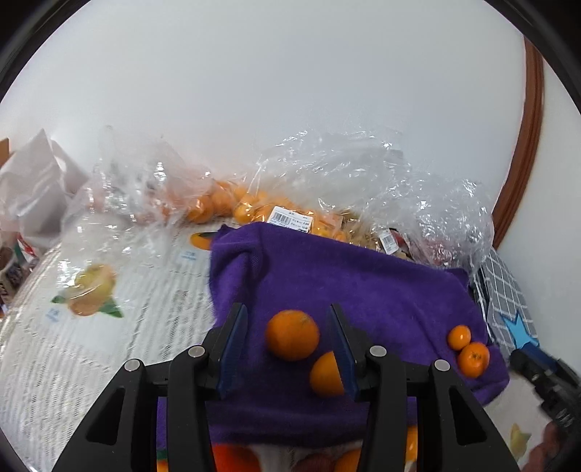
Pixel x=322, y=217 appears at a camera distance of thirty-one centimetres.
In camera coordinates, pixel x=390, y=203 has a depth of thirty-four centimetres.
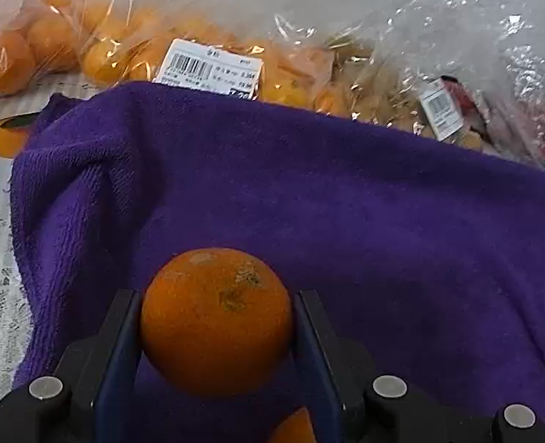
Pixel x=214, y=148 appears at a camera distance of twenty-two centimetres.
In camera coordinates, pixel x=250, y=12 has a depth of twenty-seven centimetres.
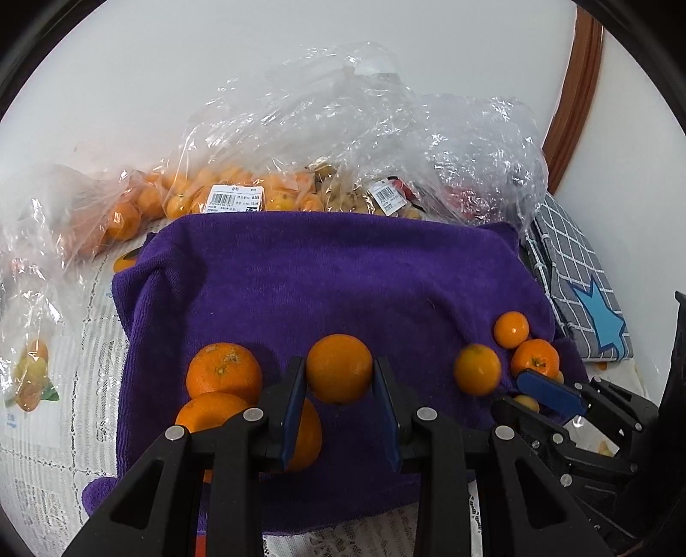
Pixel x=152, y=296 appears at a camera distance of thirteen centimetres.
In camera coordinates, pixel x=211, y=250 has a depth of nineteen centimetres.
